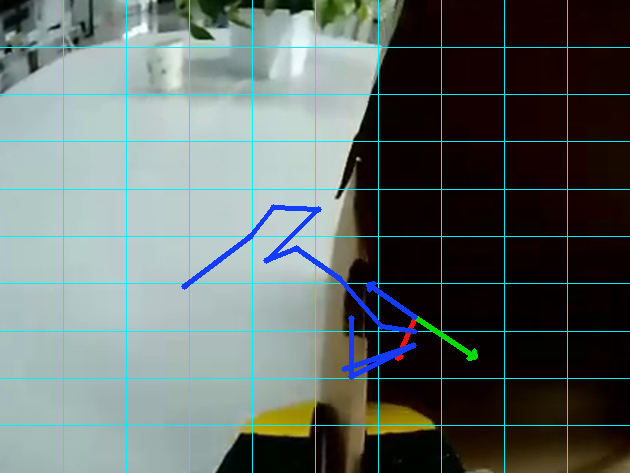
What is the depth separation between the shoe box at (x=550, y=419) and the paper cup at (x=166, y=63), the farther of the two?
254 millimeters
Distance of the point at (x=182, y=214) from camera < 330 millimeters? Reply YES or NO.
YES
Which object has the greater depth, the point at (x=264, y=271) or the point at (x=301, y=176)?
the point at (x=301, y=176)
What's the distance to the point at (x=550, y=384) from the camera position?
151 millimeters
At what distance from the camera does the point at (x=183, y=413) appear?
134 millimeters
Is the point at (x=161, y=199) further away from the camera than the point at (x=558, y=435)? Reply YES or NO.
YES
